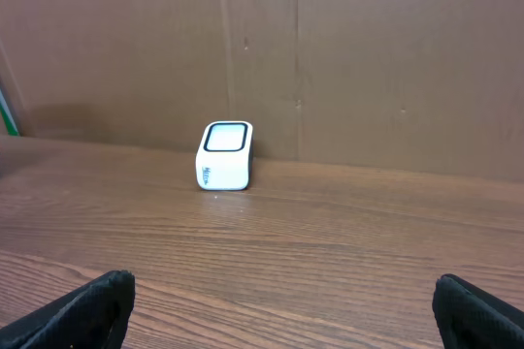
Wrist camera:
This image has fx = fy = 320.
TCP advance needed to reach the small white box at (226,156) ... 41.9 centimeters.
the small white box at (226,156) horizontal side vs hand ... Left.
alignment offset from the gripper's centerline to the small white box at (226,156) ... Left: 10.0 centimeters and down: 12.2 centimeters.
